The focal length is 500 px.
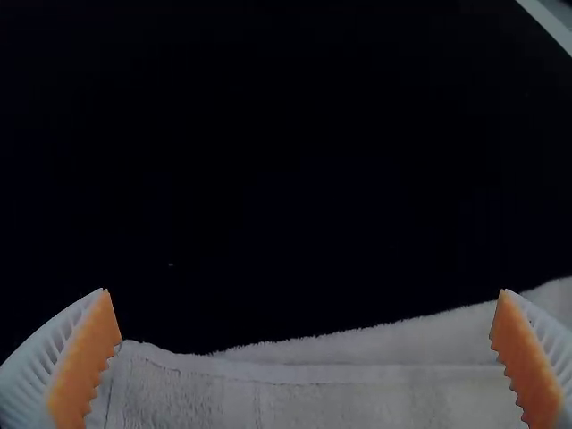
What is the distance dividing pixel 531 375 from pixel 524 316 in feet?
0.054

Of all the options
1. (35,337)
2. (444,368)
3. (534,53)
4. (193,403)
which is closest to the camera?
(35,337)

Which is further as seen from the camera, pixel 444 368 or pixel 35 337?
pixel 444 368

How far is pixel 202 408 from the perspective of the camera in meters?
0.195

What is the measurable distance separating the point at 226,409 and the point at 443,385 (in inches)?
4.62

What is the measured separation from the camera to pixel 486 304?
301 mm

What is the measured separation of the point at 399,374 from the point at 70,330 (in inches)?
7.20

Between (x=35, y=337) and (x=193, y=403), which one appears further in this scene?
(x=193, y=403)

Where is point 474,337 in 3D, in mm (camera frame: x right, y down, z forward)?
(98, 69, 277)

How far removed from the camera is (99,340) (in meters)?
0.110

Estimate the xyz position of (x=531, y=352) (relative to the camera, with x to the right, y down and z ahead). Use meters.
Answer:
(0.051, 0.030, 0.100)

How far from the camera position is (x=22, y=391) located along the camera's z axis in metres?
0.077

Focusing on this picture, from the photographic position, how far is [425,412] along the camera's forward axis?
0.757 feet

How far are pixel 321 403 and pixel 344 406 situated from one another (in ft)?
0.039

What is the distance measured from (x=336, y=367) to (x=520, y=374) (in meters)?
0.139

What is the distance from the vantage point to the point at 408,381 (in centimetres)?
24.1

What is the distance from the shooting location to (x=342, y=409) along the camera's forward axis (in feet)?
0.723

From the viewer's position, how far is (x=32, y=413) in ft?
0.244

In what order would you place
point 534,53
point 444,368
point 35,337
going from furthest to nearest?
1. point 534,53
2. point 444,368
3. point 35,337

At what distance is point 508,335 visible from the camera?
0.380 feet

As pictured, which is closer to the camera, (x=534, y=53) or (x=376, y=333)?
(x=376, y=333)

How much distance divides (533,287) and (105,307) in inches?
11.87

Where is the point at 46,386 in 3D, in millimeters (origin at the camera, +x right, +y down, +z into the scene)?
(-55, 34, 82)
